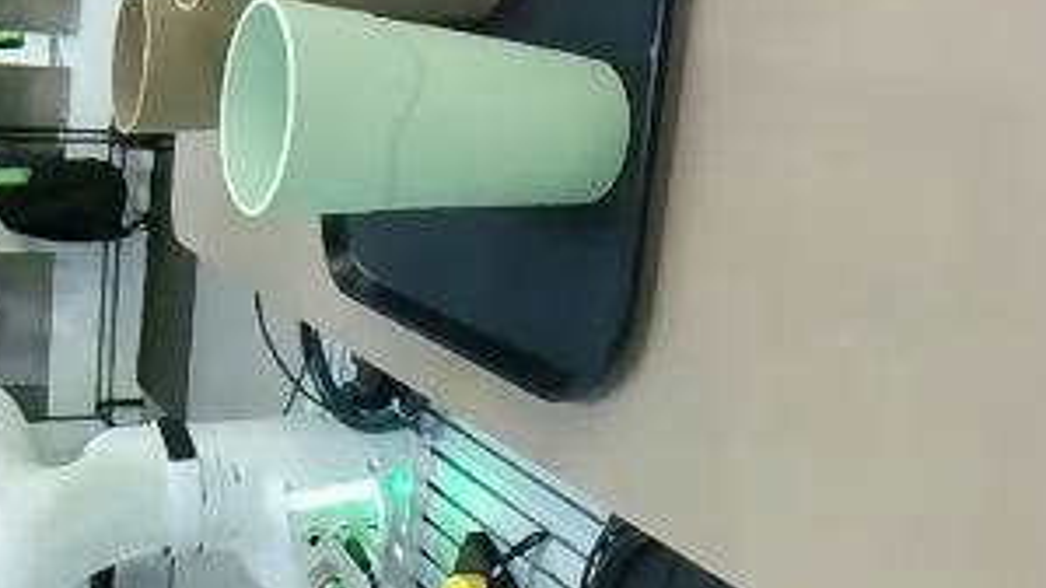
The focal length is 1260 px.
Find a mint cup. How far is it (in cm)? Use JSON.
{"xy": [425, 113], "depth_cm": 47.8}
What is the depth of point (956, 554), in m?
0.388
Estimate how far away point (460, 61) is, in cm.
49.0
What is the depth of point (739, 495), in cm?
48.3
